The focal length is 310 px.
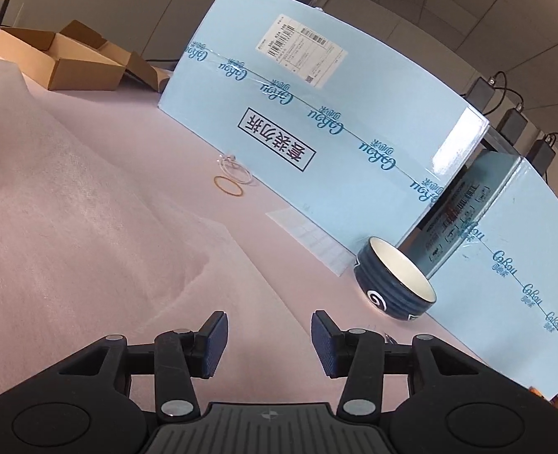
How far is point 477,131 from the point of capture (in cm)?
34.4

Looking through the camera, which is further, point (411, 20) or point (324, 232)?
point (411, 20)

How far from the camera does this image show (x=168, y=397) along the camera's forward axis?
0.189 feet

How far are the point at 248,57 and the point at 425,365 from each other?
19.21 inches

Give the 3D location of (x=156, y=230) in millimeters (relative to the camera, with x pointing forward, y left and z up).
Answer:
(241, 100, -2)

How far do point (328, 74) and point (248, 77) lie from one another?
127 mm

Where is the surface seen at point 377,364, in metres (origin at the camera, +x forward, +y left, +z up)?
(0.074, -0.027, -0.036)

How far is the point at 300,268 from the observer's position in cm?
32.4

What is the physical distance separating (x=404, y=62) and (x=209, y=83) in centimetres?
31.0

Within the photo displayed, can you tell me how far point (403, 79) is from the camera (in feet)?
1.205

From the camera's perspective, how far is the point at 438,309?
0.429m

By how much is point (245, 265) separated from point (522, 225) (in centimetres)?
39.9

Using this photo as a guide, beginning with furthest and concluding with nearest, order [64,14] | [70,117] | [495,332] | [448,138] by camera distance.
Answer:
[64,14] → [495,332] → [448,138] → [70,117]

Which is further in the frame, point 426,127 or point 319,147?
point 319,147

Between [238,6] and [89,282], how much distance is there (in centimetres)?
48.2

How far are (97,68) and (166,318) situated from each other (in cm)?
45.3

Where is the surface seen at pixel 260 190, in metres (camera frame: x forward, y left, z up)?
(0.449, 0.027, 0.053)

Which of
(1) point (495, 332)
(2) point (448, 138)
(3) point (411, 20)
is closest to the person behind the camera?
(2) point (448, 138)

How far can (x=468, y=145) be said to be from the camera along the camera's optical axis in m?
0.353

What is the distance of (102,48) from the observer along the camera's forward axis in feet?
2.044

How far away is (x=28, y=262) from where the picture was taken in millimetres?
139

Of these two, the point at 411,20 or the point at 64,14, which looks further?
the point at 411,20

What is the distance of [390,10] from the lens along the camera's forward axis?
3.290 m
